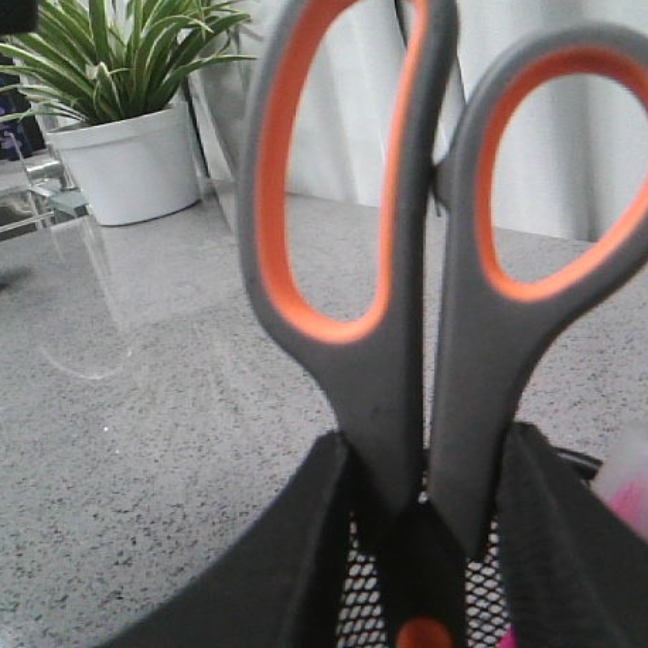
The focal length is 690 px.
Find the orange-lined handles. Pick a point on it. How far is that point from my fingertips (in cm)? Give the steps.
Where the fingertips would meet: at (432, 481), depth ≈ 11.7 cm
Orange-lined handles: at (394, 323), depth ≈ 9.7 cm
Forward = object depth − fingertip depth = 9.7 − 11.7 = -2.0 cm
Right of the fingertips ≈ -0.6 cm
Down from the fingertips ≈ -2.8 cm
Distance = √(forward² + right² + down²) = √((-2.0)² + (-0.6)² + (-2.8)²) = 3.5 cm
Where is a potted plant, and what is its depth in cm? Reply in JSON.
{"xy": [125, 123], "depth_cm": 85.2}
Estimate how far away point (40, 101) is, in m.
0.879
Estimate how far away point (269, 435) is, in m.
0.367
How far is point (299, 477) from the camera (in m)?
0.095
